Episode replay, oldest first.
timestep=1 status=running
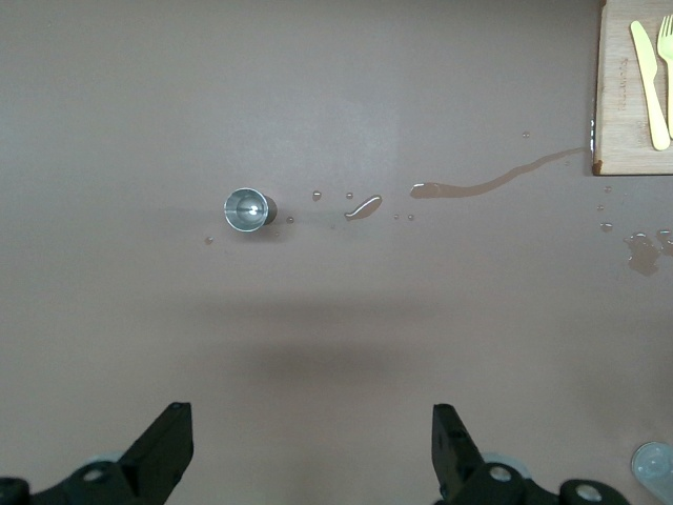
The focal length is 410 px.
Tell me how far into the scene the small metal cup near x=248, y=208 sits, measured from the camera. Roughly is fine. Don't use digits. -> forty-seven centimetres
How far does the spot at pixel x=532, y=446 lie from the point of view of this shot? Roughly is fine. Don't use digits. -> sixty-two centimetres
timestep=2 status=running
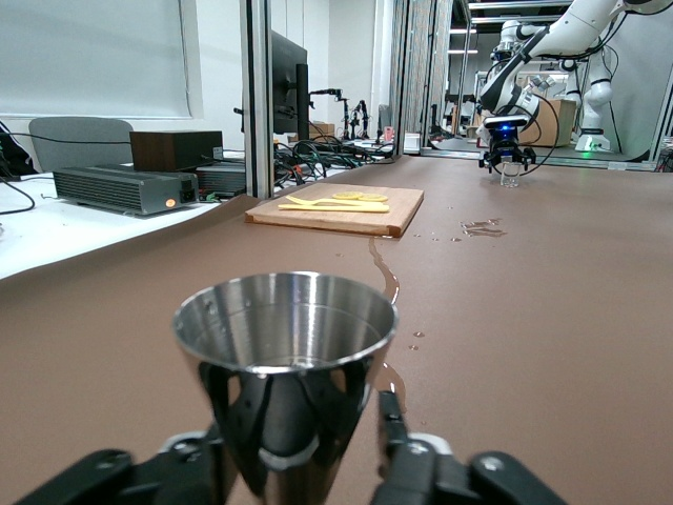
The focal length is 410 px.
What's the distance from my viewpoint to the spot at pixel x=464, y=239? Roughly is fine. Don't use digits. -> fifty-seven centimetres
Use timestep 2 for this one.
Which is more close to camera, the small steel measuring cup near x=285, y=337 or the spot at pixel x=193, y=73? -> the small steel measuring cup near x=285, y=337
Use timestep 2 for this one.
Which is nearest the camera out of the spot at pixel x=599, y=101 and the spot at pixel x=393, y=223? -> the spot at pixel x=393, y=223
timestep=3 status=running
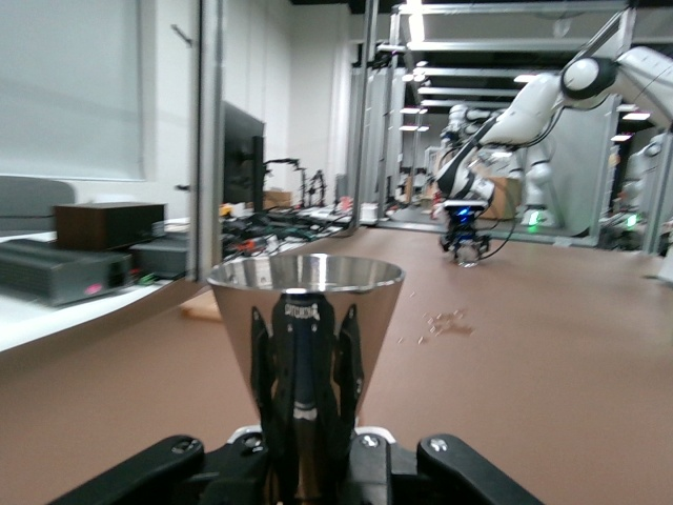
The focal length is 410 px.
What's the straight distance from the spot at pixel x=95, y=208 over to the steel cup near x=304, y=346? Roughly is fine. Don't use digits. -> sixty-eight centimetres
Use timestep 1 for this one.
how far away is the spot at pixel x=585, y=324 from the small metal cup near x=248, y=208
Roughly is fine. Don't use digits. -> fifty-one centimetres
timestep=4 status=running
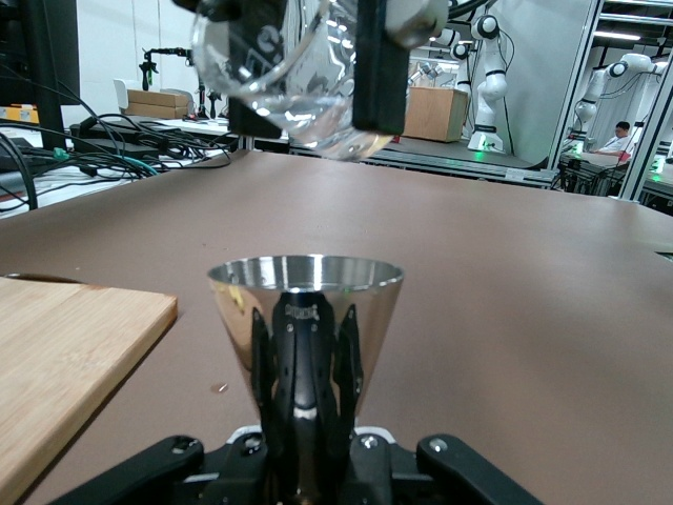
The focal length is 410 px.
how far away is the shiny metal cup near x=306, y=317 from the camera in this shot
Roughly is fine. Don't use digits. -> eight centimetres
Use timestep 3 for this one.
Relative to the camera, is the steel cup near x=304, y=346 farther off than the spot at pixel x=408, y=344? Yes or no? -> no
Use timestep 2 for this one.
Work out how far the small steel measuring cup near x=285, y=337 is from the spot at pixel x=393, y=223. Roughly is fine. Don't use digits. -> forty-six centimetres
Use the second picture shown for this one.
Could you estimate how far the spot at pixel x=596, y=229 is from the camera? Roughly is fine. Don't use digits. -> sixty-four centimetres
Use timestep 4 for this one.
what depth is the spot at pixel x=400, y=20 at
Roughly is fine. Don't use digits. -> fifteen centimetres
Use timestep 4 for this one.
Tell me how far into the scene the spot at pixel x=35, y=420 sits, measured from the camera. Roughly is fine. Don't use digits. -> nineteen centimetres
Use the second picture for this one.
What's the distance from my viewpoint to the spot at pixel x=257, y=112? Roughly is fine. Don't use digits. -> seventy-one centimetres
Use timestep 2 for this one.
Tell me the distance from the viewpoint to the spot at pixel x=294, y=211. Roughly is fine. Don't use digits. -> sixty-three centimetres
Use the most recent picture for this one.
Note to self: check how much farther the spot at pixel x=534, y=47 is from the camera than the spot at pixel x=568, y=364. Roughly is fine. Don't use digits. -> one hundred eighty-five centimetres
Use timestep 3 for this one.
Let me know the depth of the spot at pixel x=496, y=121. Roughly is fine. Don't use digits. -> one hundred nine centimetres
